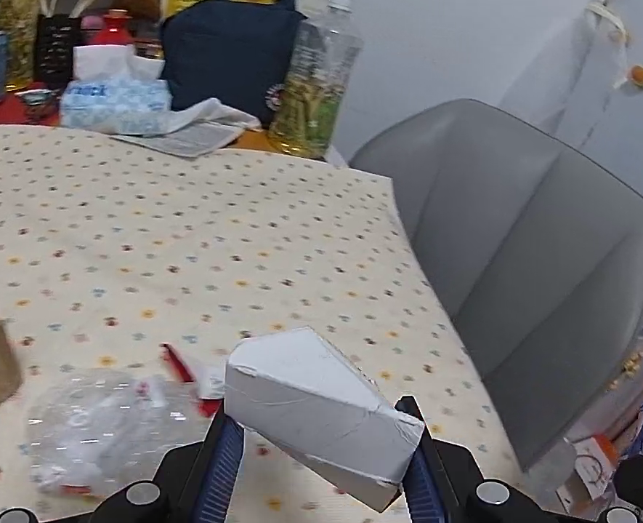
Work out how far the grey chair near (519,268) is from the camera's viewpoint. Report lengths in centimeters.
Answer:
57.4 cm
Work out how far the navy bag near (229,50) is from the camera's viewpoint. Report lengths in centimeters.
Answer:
57.6 cm
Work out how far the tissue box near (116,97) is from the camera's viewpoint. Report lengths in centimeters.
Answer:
47.6 cm
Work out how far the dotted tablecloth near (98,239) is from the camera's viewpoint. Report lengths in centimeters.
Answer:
32.4 cm
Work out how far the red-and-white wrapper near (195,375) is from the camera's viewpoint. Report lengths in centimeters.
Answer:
23.6 cm
